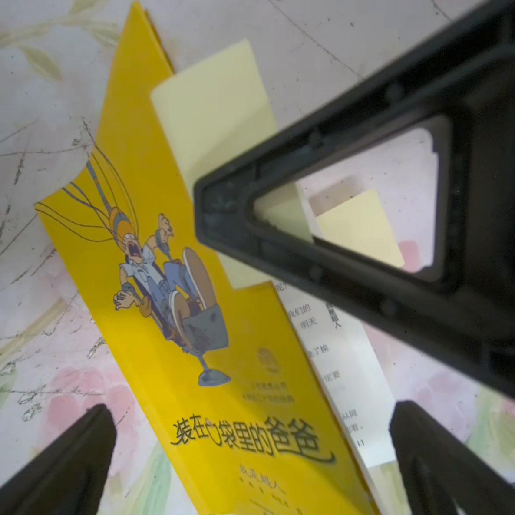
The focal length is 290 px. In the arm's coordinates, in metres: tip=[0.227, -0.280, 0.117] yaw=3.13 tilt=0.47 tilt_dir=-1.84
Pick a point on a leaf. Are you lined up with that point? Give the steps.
Leaf: at (43, 64)
Going straight down, the gripper lands at: (236, 333)
Error right in the image ≈ -0.114 m
Error up in the image ≈ 0.155 m
Image right, in the arm's axes = (cos(yaw), sin(yaw)) = (cos(3.13), sin(3.13)) = (-1.000, 0.012)
Image up, in the arm's axes = (-sin(yaw), cos(yaw)) = (-0.012, -1.000)
Move = error right * image right + error up * image up = -0.114 * (-1.000, 0.012) + 0.155 * (-0.012, -1.000) = (0.112, -0.156) m
Goal = tip + move = (0.227, -0.280) + (0.112, -0.156) = (0.339, -0.436) m
Distance to move = sqrt(0.112^2 + (-0.156)^2) = 0.192 m
Lined up (within 0.02 m)? 0.192 >= 0.02, so no
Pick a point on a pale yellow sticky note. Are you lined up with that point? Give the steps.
Pale yellow sticky note: at (211, 103)
Going straight down, the gripper lands at: (236, 333)
Error right in the image ≈ -0.014 m
Error up in the image ≈ 0.086 m
Image right, in the arm's axes = (cos(yaw), sin(yaw)) = (cos(3.13), sin(3.13)) = (-1.000, 0.012)
Image up, in the arm's axes = (-sin(yaw), cos(yaw)) = (-0.012, -1.000)
Move = error right * image right + error up * image up = -0.014 * (-1.000, 0.012) + 0.086 * (-0.012, -1.000) = (0.013, -0.086) m
Goal = tip + move = (0.227, -0.280) + (0.013, -0.086) = (0.240, -0.366) m
Distance to move = sqrt(0.013^2 + (-0.086)^2) = 0.087 m
Lined up (within 0.02 m)? 0.087 >= 0.02, so no
